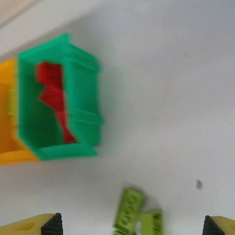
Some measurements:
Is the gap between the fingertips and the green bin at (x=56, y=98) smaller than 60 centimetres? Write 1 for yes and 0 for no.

1

